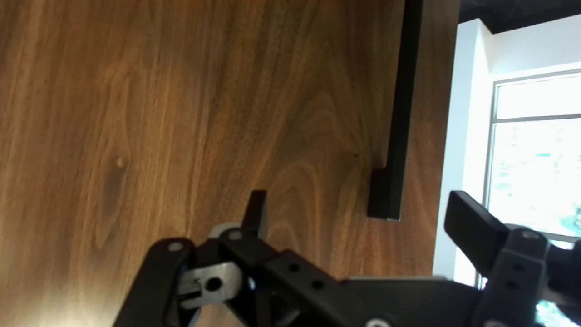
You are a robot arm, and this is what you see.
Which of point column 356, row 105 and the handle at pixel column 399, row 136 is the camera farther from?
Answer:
point column 356, row 105
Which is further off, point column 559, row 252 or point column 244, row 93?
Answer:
point column 244, row 93
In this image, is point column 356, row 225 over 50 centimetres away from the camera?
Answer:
no
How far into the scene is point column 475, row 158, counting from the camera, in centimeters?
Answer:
~258.8 centimetres
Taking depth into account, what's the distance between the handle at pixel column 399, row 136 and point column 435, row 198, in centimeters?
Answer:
~6.5 centimetres
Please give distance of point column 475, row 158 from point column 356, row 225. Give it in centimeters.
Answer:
~272.9 centimetres
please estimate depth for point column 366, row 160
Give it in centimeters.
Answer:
~23.7 centimetres
